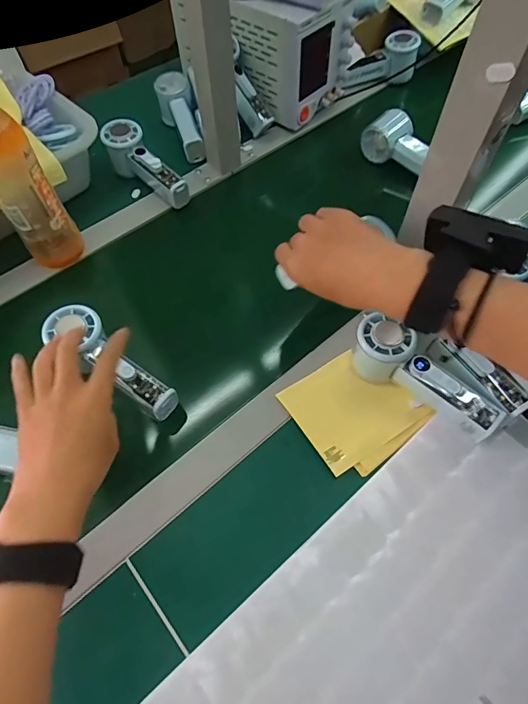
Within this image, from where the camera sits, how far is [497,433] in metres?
0.409

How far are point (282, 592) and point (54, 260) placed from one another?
1.489 ft

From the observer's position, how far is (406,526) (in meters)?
0.369

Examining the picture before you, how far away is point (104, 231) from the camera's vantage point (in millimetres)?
571

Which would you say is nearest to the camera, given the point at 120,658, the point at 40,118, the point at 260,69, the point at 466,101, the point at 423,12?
the point at 466,101

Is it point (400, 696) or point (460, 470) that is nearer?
point (400, 696)

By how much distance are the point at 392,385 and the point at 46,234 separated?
0.431 meters

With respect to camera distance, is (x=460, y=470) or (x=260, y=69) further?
(x=260, y=69)

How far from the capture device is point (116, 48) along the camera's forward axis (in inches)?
79.63

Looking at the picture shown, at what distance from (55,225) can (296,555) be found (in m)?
0.442

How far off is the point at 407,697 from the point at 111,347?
1.174 ft

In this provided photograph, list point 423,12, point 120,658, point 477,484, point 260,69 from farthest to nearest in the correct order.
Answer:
point 423,12 > point 260,69 > point 477,484 > point 120,658

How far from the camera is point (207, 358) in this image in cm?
115.8

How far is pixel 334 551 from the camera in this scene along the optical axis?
35.5cm

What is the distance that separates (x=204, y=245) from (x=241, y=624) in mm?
834

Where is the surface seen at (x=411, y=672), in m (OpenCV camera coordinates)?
(0.111, 0.242, 0.313)

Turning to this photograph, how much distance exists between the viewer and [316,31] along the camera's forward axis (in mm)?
571

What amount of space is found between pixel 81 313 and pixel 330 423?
285mm

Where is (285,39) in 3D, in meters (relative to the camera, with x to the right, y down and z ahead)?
(0.029, -0.424, 0.563)

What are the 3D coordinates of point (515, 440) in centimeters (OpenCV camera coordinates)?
(24.5, 8.6, 40.4)

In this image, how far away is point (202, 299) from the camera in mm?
1087

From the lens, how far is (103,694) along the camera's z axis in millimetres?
325

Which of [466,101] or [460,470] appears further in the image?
[460,470]
